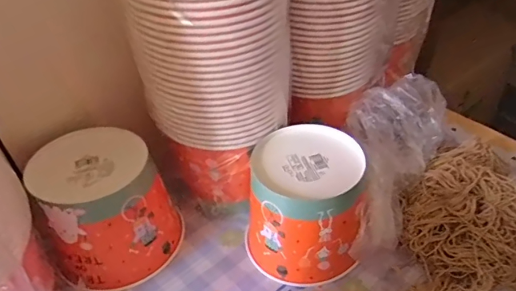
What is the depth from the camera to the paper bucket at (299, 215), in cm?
54.4
